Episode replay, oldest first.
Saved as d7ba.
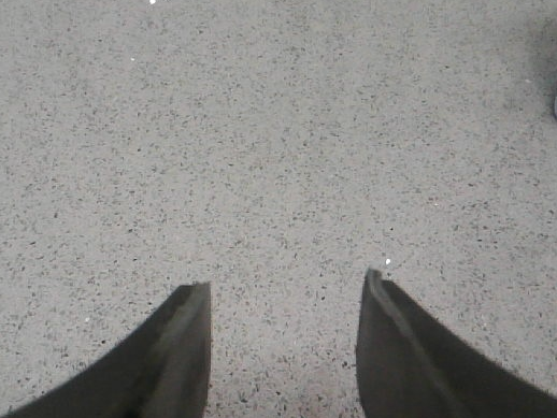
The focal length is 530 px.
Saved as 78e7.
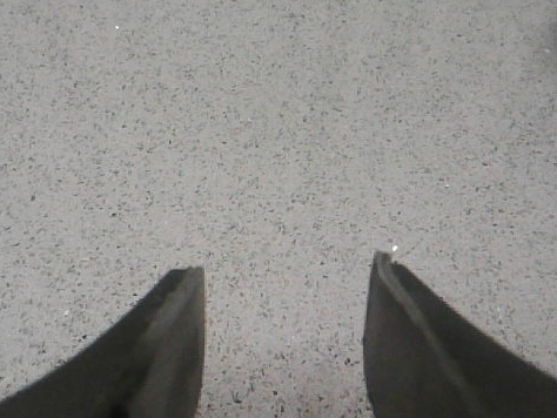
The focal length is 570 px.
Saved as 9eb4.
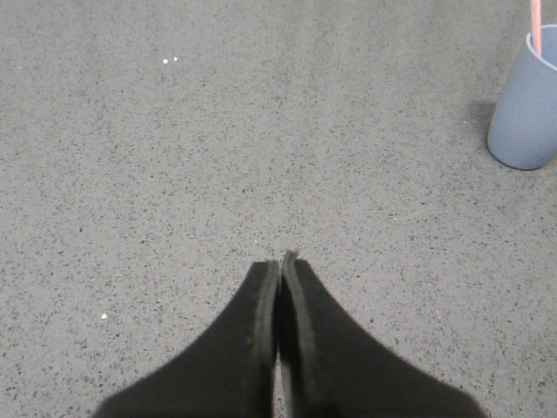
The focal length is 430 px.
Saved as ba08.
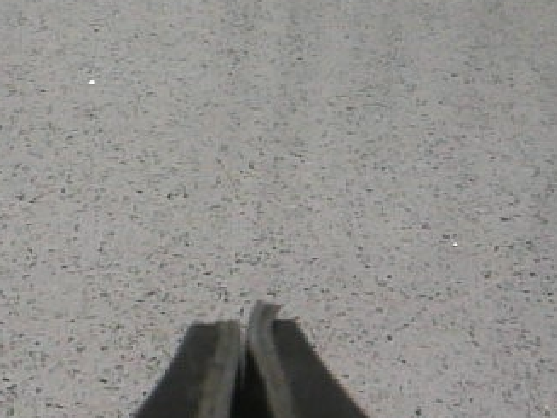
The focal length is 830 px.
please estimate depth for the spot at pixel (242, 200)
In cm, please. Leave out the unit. 37.4
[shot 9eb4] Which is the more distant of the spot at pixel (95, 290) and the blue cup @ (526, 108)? blue cup @ (526, 108)
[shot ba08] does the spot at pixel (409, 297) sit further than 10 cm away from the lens Yes
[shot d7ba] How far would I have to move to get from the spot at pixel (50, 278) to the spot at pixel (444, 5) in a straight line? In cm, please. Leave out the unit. 39.1
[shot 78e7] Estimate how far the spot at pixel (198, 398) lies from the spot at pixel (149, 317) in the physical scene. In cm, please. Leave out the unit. 2.5
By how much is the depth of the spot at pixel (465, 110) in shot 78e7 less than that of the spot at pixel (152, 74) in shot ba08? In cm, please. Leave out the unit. 5.9
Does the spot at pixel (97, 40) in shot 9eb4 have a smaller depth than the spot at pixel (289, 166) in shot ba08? No
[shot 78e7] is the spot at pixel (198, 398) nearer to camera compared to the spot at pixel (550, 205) Yes
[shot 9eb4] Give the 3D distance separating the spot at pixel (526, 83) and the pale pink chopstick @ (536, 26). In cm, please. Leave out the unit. 4.3
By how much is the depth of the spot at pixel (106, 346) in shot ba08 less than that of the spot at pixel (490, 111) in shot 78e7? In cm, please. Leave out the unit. 7.6
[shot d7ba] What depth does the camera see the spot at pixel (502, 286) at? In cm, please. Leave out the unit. 31.8
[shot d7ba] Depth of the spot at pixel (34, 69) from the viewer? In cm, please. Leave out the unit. 40.6
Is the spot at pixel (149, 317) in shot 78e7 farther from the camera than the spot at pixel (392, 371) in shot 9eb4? Yes
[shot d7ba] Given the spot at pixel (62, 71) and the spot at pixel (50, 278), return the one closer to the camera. spot at pixel (50, 278)
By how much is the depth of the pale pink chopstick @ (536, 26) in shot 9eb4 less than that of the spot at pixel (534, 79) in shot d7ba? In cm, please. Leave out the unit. 9.0
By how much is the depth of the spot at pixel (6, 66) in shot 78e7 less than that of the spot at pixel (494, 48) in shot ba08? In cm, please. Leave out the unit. 10.5
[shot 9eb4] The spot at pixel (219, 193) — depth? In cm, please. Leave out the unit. 35.4
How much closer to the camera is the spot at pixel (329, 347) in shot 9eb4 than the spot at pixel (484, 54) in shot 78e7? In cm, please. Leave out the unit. 33.7
